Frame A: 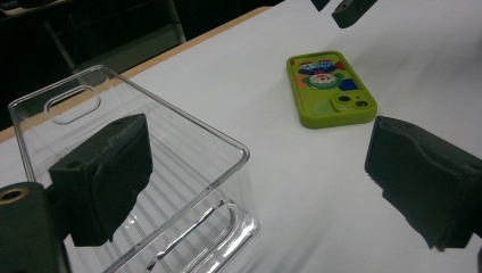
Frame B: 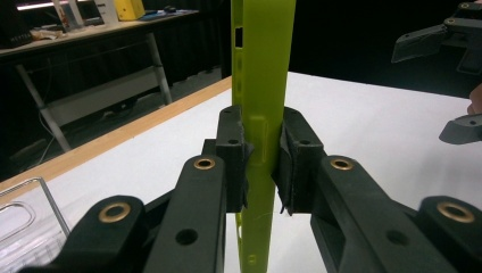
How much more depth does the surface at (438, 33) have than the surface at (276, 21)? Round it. 14 centimetres.
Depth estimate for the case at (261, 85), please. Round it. 9 centimetres.
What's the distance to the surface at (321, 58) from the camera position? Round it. 95 centimetres.
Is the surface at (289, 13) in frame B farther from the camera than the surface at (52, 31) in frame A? No.
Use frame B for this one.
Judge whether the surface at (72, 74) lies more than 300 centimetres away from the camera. No.
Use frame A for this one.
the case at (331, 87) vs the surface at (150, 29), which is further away The surface at (150, 29).
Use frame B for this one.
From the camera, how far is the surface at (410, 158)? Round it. 32 centimetres.
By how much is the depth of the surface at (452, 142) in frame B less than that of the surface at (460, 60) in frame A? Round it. 13 centimetres.
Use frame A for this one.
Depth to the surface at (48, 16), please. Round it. 90 centimetres.
